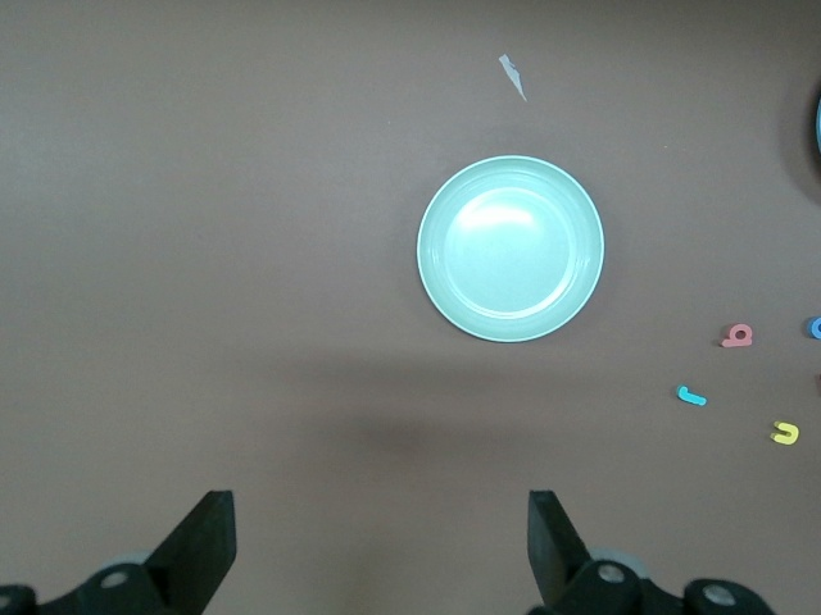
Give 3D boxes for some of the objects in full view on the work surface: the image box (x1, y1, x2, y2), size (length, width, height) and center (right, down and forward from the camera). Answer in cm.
1. turquoise plate: [417, 155, 604, 342]; [19.3, 19.3, 2.1]; [10.7, -6.2, 54.2] cm

